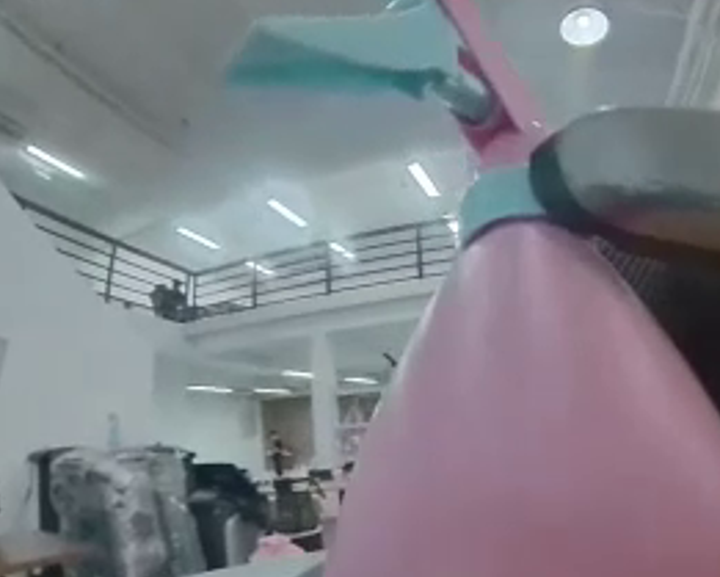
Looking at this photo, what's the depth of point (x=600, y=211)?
55 millimetres

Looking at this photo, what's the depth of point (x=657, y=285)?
74 millimetres

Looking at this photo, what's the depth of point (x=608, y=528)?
34 millimetres

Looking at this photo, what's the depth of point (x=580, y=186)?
56 millimetres

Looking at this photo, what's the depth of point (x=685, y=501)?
32 millimetres

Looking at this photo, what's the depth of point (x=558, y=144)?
61 millimetres

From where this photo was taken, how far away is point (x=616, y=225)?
54 millimetres

